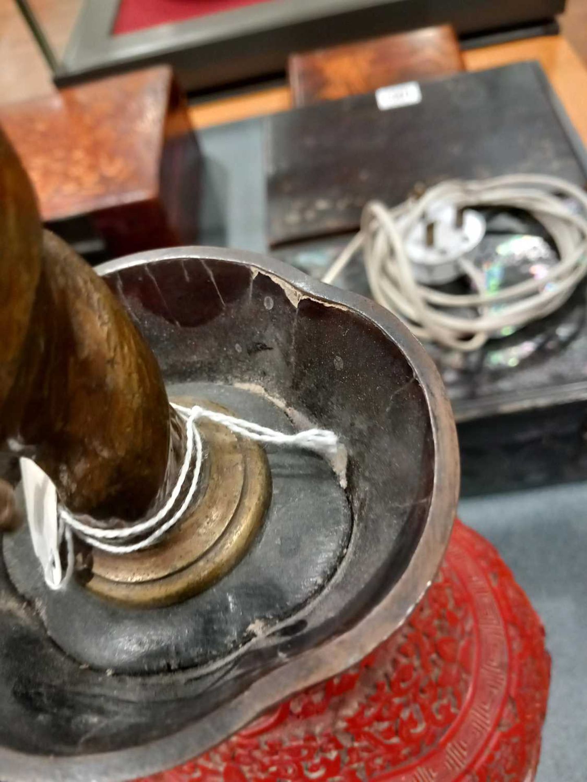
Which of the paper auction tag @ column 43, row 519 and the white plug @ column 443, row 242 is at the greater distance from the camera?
the white plug
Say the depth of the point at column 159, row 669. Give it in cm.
33.4 cm
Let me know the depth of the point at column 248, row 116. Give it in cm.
82.2 cm
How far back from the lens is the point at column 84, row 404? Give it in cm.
30.3 cm
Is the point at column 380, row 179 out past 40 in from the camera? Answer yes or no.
no
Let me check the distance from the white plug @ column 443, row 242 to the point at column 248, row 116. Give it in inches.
12.6 in
